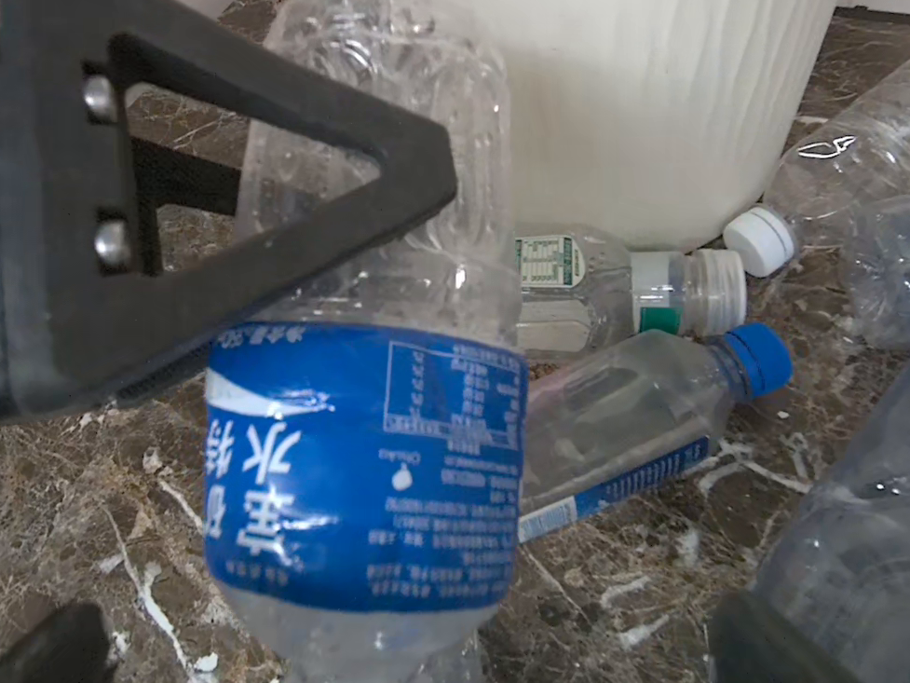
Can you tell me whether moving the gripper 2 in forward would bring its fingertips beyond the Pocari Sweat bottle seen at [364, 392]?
Yes
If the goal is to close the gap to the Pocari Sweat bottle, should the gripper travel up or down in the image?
Up
